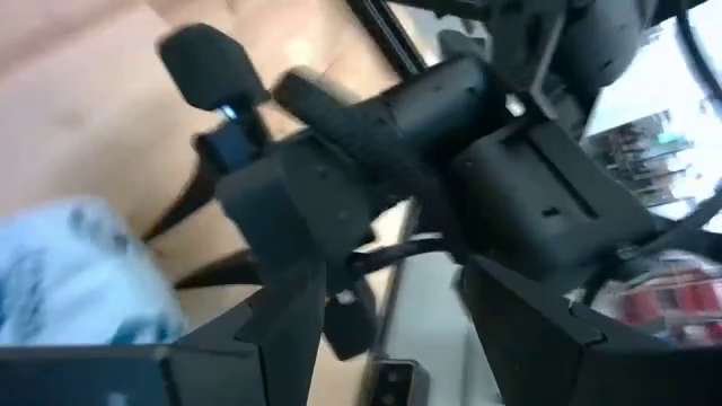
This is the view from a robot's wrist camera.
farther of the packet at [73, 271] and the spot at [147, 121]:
the spot at [147, 121]
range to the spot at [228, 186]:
0.14 metres
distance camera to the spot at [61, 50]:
0.23 metres
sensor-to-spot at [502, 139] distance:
0.16 metres
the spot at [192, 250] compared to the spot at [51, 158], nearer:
the spot at [51, 158]
